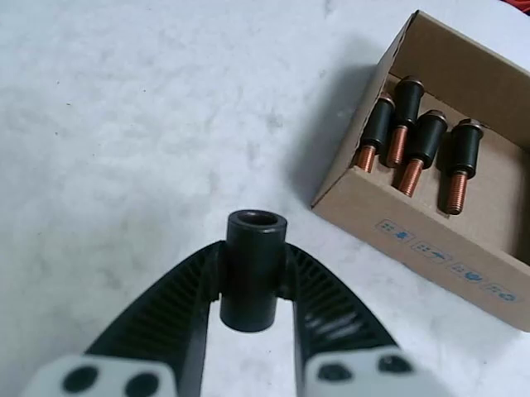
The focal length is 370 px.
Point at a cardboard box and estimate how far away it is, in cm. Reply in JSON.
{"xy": [414, 240], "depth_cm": 19.5}
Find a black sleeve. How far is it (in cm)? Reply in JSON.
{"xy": [252, 265], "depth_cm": 12.1}
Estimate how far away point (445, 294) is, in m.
0.22
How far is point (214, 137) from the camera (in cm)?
23.8
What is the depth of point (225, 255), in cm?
12.7
